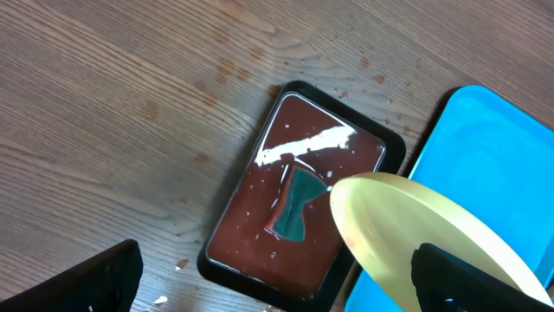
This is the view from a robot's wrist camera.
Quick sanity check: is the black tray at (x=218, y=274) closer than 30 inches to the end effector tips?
Yes.

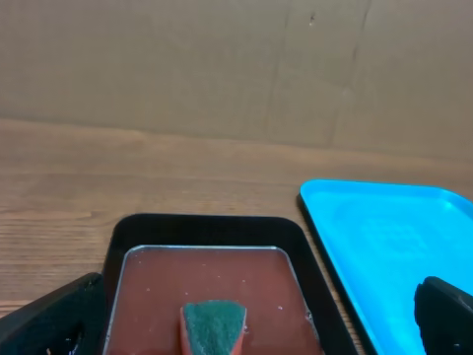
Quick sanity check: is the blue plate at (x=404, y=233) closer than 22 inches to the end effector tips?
Yes.

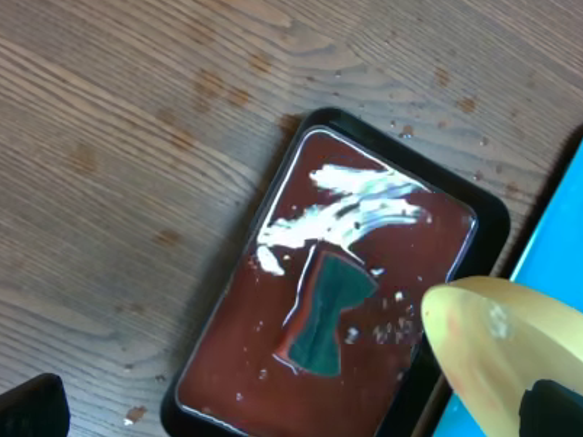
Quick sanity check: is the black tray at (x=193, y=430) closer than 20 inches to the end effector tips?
Yes.

